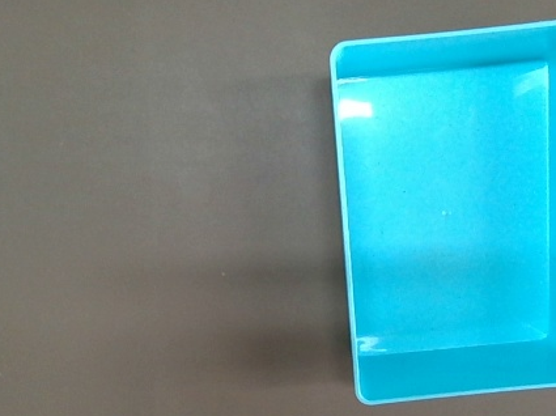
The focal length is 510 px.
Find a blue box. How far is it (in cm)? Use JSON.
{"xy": [479, 135], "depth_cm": 52.0}
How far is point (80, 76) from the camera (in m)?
0.513
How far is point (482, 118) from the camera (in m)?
0.517
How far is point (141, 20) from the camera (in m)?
0.504
